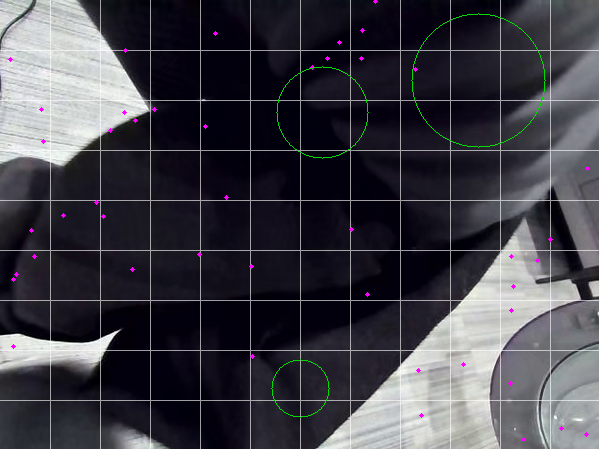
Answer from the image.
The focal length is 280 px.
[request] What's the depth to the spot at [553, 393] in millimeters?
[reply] 500
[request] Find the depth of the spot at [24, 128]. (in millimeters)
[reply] 509
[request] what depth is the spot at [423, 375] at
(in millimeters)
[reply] 774
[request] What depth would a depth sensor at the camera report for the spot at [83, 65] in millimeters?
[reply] 593
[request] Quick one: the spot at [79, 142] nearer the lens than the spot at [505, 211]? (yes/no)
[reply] no
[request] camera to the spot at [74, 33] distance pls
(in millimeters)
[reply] 600
